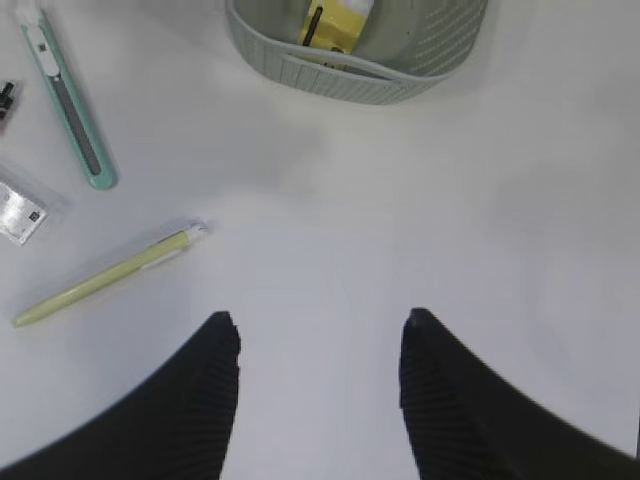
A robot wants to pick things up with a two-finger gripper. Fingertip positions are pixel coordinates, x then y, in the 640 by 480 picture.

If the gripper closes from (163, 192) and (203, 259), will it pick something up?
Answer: No

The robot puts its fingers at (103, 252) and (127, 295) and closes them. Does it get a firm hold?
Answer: Yes

